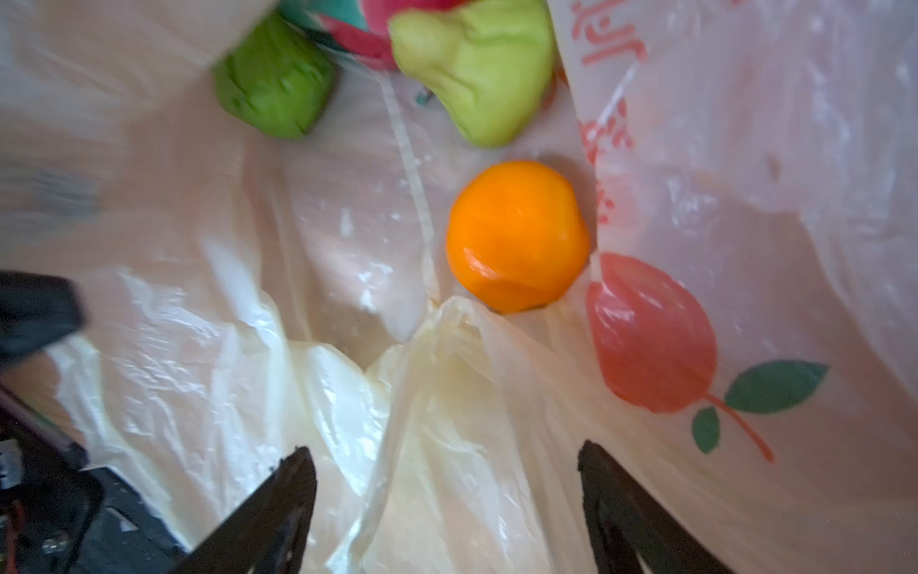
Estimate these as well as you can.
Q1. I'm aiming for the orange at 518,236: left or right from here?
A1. The answer is right.

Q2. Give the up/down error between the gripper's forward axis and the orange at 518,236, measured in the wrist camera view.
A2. A correction of 3.4 centimetres up.

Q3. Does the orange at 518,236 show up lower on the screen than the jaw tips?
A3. No.

